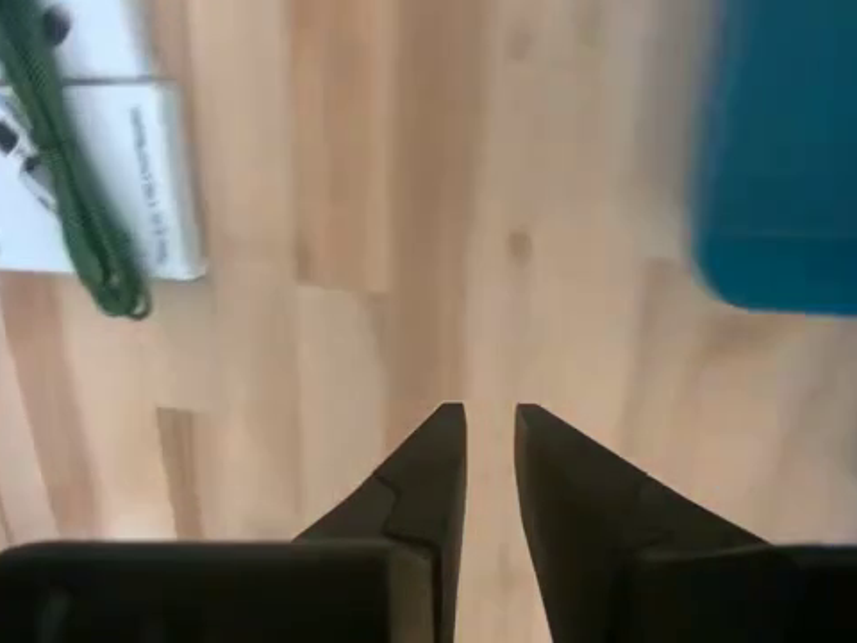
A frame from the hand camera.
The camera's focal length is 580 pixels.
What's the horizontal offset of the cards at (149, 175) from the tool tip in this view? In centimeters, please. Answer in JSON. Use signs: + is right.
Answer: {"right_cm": -13.6}
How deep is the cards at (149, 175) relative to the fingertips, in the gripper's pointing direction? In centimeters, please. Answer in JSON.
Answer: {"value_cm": 16.3}
